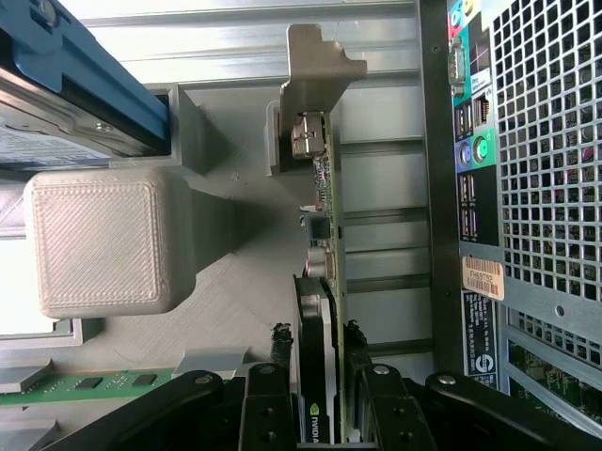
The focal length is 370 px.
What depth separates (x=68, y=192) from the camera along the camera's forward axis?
0.225 feet

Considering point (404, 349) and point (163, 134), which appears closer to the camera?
point (163, 134)

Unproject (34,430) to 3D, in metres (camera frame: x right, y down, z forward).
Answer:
(-0.148, 0.112, 0.204)

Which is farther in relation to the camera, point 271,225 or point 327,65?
point 271,225

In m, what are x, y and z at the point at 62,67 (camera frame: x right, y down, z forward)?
(-0.059, -0.040, 0.090)

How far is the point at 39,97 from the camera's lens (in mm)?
92

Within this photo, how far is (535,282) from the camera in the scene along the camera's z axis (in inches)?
5.68

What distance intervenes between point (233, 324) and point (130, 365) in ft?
0.208

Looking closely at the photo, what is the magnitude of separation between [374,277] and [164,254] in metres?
0.166

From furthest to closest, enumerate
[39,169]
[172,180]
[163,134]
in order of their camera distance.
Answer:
[39,169] → [163,134] → [172,180]

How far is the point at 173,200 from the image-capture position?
0.239 feet

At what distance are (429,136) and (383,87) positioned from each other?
0.136 feet

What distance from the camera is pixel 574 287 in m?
0.124

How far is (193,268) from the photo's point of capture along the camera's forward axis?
0.266ft

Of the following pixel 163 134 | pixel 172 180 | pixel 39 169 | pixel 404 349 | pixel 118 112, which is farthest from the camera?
pixel 404 349

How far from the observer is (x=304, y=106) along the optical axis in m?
0.117

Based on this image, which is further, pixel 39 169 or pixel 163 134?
pixel 39 169

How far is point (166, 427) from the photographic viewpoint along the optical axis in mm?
84

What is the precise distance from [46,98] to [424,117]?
173 millimetres

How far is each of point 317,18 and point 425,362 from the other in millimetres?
211

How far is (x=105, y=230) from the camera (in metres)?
0.068

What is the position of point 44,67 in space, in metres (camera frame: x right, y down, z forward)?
(-0.059, -0.038, 0.084)

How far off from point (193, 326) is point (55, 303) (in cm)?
14.8
